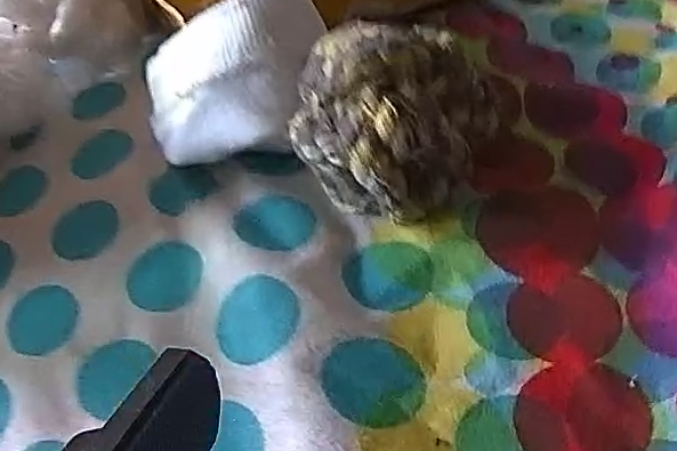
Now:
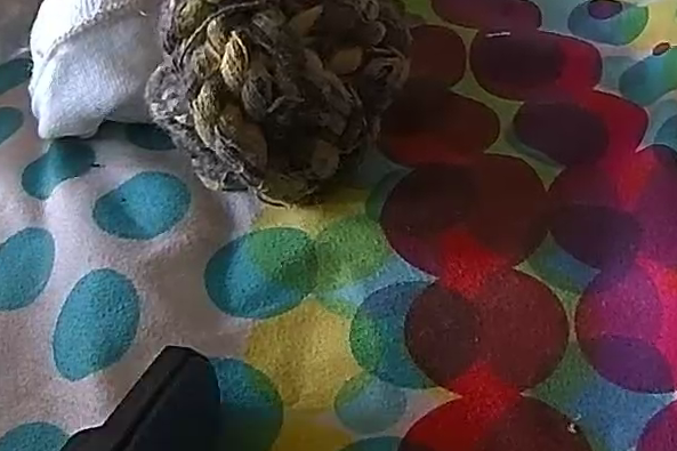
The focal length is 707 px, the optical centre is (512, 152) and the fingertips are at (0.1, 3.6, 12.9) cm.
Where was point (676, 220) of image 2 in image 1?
out of view
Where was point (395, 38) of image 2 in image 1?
[490, 98]
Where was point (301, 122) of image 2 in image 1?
[433, 165]
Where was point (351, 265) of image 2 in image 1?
[459, 271]
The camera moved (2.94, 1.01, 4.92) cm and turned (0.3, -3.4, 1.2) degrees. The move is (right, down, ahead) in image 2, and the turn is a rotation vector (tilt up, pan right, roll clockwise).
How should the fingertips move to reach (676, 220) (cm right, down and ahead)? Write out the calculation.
In image 1: out of view, so can't triangulate
Depth by eye ≈ 14.2 cm
Right of the camera = (x − centre x) × depth / focal length = (676 − 512) × 14.2 / 707 = 3.3 cm
Down from the camera = (y − centre y) × depth / focal length = (220 − 152) × 14.2 / 707 = 1.4 cm
From the fingertips = (right, down, depth) − fingertips = (3.3, 1.4, 14.2) − (0.1, 3.6, 12.9) = (3.2, -2.2, 1.3) cm
Between the fingers? no
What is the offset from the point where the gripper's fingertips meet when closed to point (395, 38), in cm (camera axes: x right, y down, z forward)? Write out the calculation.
In image 1: (490, 98)
Lens distortion: small
Corrected for the turn = (490, 98) rotated by (-0.3, 3.4, -1.2) degrees = (531, 102)
Parallax in x = 531 − 395 = 136 px
Pixels from centre = 531 − 512 = 19 px
Depth = (focal length × move right − pixels from centre × move ahead) / parallax = (707 × 2.94 − 19 × 4.92) / 136 = (2078.58 − 93.48) / 136 = 1985.1 / 136 = 14.6 cm
Right of the camera = (x − centre x) × depth / focal length = (395 − 512) × 14.6 / 707 = -2.4 cm
Down from the camera = (y − centre y) × depth / focal length = (38 − 152) × 14.6 / 707 = -2.4 cm
From the fingertips = (right, down, depth) − fingertips = (-2.4, -2.4, 14.6) − (0.1, 3.6, 12.9) = (-2.5, -6.0, 1.7) cm
Between the fingers? no
